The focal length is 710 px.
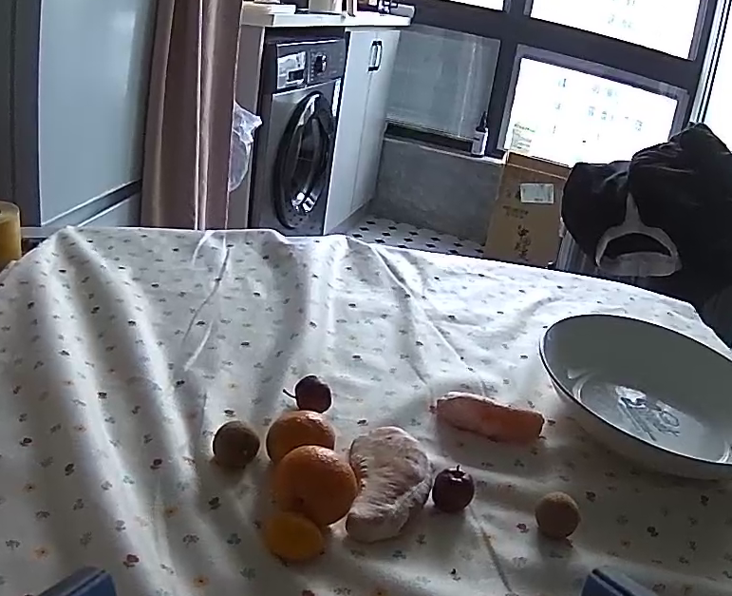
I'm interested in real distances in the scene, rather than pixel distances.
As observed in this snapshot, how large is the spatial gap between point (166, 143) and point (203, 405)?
1038mm

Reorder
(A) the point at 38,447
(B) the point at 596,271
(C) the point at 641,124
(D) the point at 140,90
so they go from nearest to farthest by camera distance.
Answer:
(A) the point at 38,447, (D) the point at 140,90, (B) the point at 596,271, (C) the point at 641,124

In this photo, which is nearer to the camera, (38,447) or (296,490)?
(296,490)

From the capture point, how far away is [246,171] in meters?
1.761

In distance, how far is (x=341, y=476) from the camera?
34.9 centimetres

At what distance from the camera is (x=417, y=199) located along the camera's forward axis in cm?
307.2

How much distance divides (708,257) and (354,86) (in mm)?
1505

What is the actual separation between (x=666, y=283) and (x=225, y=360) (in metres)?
1.144

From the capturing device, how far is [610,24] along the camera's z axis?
267.5 centimetres

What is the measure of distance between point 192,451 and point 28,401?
0.114 m

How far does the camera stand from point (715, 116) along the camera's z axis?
238.3 centimetres

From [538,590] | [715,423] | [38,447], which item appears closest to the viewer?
[538,590]

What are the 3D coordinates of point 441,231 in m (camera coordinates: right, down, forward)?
(0.323, -0.291, 3.051)

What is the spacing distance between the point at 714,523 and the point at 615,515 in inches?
3.02

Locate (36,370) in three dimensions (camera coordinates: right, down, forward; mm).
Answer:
(-216, 42, 427)

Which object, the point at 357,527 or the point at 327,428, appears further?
the point at 327,428

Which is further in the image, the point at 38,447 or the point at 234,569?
the point at 38,447

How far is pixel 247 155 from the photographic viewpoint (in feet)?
5.667

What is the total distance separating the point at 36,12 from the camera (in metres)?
0.931

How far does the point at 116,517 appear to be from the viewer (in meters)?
0.320

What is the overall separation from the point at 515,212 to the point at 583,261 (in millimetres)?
1223

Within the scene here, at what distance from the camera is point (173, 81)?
4.307 ft

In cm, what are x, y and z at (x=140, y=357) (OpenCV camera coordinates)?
(-15.5, 3.9, 46.8)
